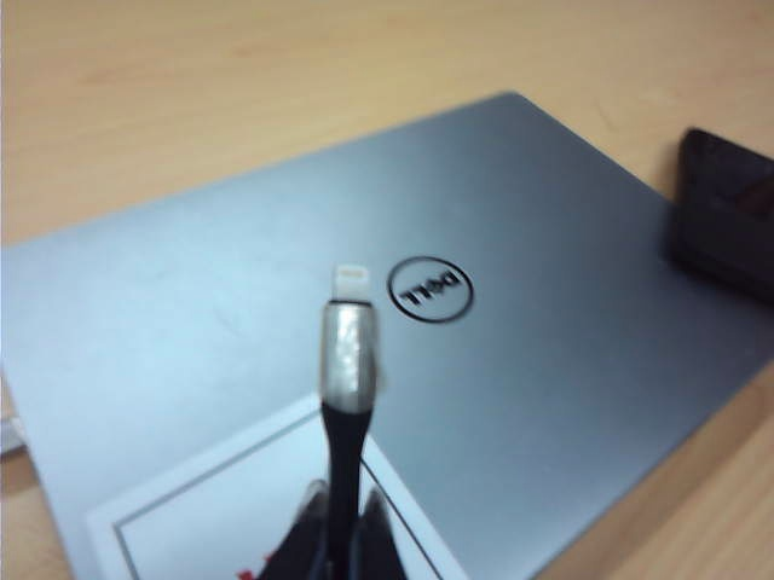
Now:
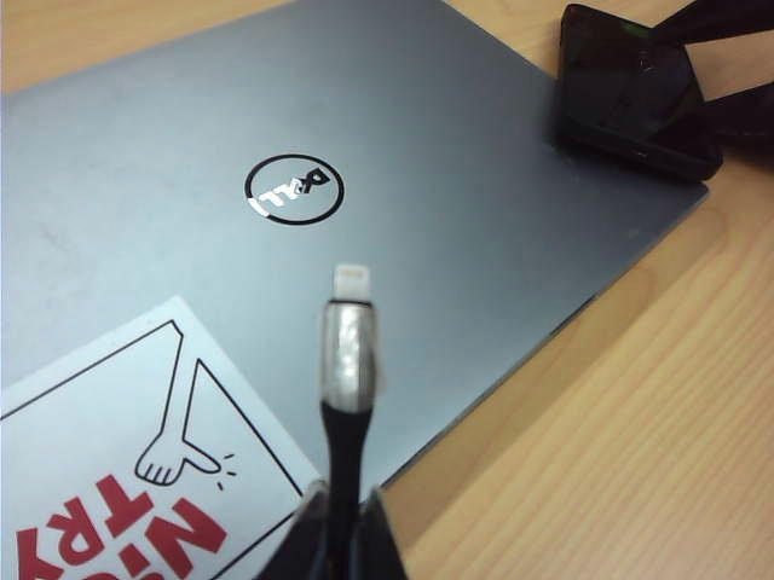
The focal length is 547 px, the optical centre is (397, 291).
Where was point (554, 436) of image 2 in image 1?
[676, 555]
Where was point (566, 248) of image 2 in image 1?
[685, 365]
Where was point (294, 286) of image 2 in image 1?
[432, 383]
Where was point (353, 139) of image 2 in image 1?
[480, 245]
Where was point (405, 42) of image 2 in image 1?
[523, 155]
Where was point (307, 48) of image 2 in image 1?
[436, 158]
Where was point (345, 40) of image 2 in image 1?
[468, 151]
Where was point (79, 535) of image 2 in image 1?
out of view
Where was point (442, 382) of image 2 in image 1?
[573, 491]
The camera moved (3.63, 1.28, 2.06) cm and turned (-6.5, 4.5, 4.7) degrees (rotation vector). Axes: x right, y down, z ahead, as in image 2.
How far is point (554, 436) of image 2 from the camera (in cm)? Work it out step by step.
Match in image 1: (676, 555)
Lens distortion: small
Corrected for the turn = (676, 555) rotated by (6.5, -4.5, -4.7) degrees = (630, 455)
Disparity in x = 630 - 554 = 76 px
Pixels from centre = 630 - 397 = 233 px
Depth = (focal length * move right - pixels from centre * move ahead) / disparity = (547 * 3.63 - 233 * 2.06) / 76 = (1985.61 - 479.98) / 76 = 1505.63 / 76 = 19.8 cm
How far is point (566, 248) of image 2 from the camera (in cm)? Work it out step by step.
Match in image 1: (685, 365)
Lens distortion: small
Corrected for the turn = (685, 365) rotated by (6.5, -4.5, -4.7) degrees = (633, 280)
Disparity in x = 633 - 566 = 67 px
Pixels from centre = 633 - 397 = 236 px
Depth = (focal length * move right - pixels from centre * move ahead) / disparity = (547 * 3.63 - 236 * 2.06) / 67 = (1985.61 - 486.16) / 67 = 1499.45 / 67 = 22.4 cm
